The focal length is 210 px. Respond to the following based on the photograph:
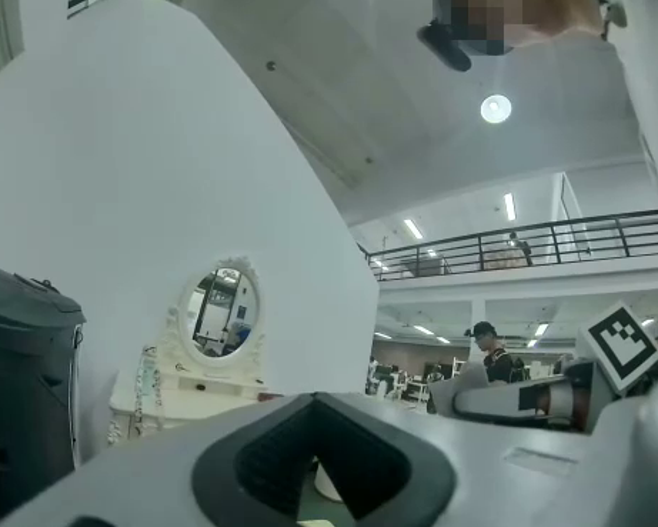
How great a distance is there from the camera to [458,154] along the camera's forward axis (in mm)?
3936

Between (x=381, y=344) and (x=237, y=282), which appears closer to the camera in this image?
(x=237, y=282)

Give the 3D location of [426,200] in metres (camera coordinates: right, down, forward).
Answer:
(2.216, -1.460, 4.766)

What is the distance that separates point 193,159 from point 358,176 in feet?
14.886

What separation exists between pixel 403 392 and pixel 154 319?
684.0 cm

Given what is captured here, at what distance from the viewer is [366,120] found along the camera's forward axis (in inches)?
158.45

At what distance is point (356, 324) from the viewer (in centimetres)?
208.7

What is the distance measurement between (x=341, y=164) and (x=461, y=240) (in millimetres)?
3115

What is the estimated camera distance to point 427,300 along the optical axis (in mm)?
3717

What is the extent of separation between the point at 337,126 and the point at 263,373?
186.70 inches

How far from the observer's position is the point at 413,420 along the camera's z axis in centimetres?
7.1

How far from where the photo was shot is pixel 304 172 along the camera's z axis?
1880 mm

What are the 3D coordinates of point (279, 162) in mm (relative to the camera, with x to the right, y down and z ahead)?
(-390, -836, 1670)

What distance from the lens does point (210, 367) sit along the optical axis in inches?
39.94

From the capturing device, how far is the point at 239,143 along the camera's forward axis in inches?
55.68

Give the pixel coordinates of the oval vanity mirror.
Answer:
[221,307]

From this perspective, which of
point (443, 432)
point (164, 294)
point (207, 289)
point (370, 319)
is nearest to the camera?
point (443, 432)

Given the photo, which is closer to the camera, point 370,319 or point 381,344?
point 370,319
